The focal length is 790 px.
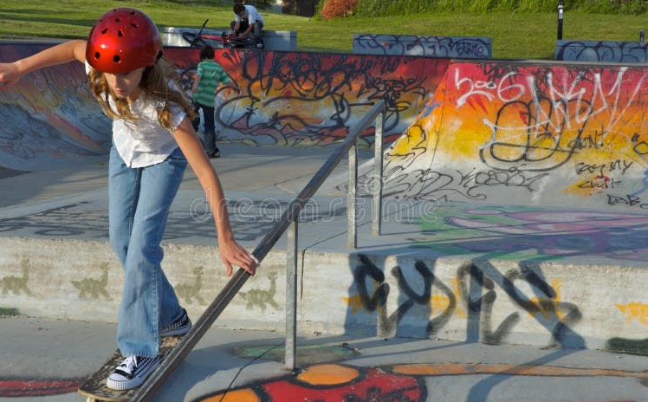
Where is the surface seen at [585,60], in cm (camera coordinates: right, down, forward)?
(845, -456, 2563)

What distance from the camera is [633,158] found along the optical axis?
7.82 meters

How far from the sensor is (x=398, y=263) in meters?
3.82

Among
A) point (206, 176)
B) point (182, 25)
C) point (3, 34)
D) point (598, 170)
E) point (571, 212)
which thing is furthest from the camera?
point (182, 25)

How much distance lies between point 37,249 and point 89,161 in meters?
7.48

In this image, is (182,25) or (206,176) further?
(182,25)

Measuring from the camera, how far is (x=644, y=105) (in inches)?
317

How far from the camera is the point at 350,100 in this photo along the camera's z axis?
1320 centimetres

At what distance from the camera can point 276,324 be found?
156 inches

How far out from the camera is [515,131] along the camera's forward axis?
8.16m

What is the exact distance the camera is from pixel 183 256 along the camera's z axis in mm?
4065

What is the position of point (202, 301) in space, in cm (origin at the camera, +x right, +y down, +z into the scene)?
(-62, 51, 405)

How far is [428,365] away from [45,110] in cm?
1002

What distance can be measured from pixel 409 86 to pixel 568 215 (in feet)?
27.0

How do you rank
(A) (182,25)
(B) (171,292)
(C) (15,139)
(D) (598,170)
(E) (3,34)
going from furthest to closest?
(A) (182,25)
(E) (3,34)
(C) (15,139)
(D) (598,170)
(B) (171,292)

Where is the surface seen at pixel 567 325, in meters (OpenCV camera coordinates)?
(1.14, 0.58, 3.72)

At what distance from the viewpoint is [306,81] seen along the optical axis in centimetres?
1346

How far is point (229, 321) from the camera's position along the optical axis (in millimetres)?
4032

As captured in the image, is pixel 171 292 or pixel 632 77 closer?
pixel 171 292

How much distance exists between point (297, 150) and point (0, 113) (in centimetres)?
436

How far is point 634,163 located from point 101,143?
802 cm

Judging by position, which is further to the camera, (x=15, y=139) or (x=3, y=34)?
(x=3, y=34)

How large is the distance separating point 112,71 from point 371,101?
10.6 meters
